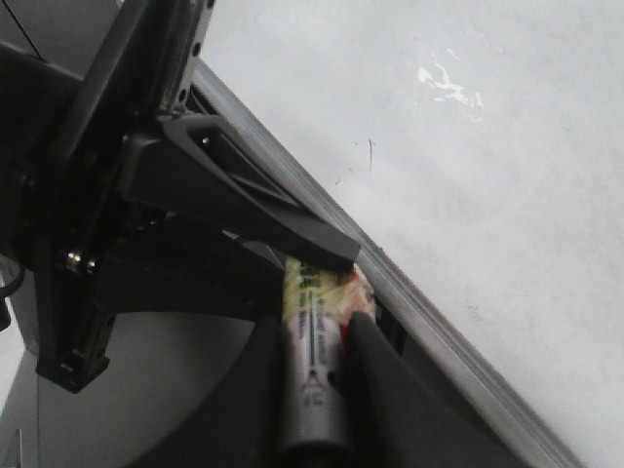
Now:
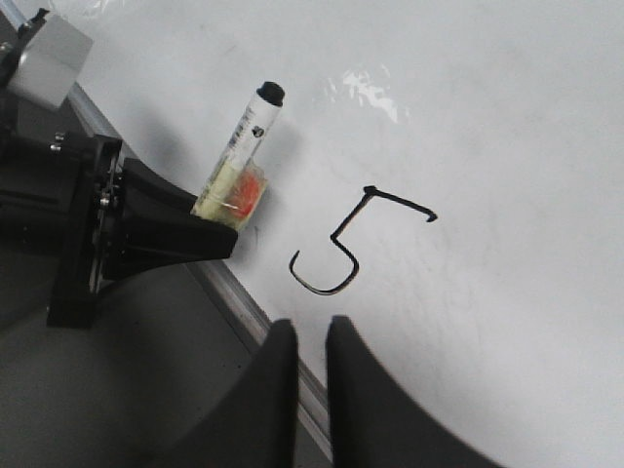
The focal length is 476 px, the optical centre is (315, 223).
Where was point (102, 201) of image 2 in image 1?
moved
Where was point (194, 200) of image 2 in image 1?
moved
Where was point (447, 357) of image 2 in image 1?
out of view
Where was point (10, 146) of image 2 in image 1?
moved
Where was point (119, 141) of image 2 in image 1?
moved
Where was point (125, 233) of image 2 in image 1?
moved
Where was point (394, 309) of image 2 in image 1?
[587, 225]
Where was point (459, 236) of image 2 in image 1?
out of view
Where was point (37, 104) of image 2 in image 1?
moved
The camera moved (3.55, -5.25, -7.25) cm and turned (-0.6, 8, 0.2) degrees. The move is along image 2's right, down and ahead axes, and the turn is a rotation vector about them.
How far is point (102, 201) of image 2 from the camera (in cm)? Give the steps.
Match in image 1: it moved, so can't triangulate
Estimated depth ~ 24.8 cm
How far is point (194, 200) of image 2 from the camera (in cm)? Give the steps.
Match in image 1: it moved, so can't triangulate
Estimated depth ~ 28.8 cm
